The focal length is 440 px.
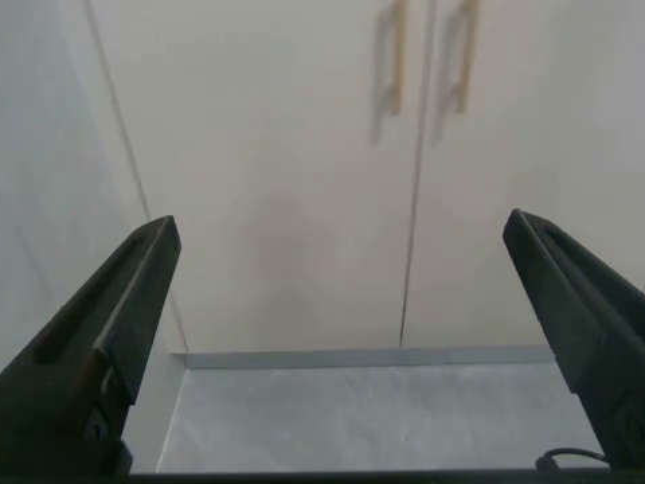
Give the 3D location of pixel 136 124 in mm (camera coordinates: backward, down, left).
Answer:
(-546, -148, 234)

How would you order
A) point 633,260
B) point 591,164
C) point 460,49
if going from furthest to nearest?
point 633,260 > point 591,164 > point 460,49

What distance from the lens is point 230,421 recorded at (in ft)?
2.637

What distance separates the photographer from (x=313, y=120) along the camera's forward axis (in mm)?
547

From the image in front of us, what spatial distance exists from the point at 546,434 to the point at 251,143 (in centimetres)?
70.8

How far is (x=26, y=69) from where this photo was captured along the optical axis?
0.434m

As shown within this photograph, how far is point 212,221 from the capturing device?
62.6 centimetres

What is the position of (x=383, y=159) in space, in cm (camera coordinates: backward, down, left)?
(-57.8, -10.8, -8.0)

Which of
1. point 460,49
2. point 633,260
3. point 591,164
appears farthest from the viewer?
point 633,260

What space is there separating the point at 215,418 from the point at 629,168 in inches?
30.52

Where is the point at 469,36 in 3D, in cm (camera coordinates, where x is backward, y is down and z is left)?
(-48.6, -22.6, -16.2)

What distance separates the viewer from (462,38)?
497 mm

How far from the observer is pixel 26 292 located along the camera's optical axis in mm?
434

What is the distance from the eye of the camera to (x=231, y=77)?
20.33 inches

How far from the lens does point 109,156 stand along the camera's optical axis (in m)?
0.570

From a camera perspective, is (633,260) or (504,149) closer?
(504,149)

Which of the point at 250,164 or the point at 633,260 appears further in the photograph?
the point at 633,260

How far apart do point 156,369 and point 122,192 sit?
32.8cm

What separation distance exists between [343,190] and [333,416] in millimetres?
440

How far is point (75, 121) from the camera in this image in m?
0.509

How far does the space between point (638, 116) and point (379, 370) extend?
583 millimetres

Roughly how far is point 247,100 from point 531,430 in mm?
731

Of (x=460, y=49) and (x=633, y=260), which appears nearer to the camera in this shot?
(x=460, y=49)
